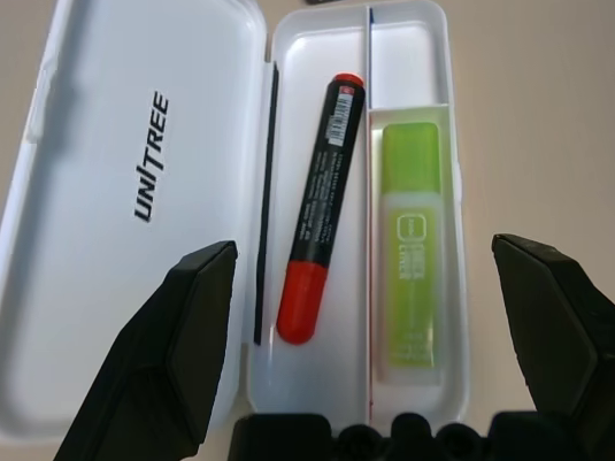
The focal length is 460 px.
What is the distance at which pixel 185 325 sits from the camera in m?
0.089

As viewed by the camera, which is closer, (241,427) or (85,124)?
(241,427)

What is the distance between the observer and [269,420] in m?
0.065

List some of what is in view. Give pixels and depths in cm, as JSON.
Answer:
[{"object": "light-green strip", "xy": [412, 248], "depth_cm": 18.3}, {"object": "pencil case", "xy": [137, 190], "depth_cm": 16.9}, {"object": "red marker", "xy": [317, 212], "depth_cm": 19.2}]

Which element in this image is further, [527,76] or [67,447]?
[527,76]

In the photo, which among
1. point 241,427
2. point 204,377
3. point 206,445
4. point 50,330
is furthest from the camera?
point 206,445

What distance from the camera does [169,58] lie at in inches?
7.49

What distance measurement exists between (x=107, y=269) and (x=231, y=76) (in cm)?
10.7

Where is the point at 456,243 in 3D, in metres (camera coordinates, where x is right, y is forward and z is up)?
(0.062, 0.186, -0.005)

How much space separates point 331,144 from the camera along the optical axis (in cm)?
20.1

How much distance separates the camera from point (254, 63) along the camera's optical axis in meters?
0.224

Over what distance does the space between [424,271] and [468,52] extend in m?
0.117

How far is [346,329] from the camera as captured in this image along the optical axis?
185 mm

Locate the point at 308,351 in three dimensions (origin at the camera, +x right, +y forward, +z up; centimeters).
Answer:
(0.1, 18.5, -4.9)

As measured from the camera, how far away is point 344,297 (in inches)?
7.45

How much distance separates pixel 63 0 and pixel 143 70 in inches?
1.28

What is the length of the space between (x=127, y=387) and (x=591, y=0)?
10.36 inches

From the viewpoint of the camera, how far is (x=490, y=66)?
216 mm
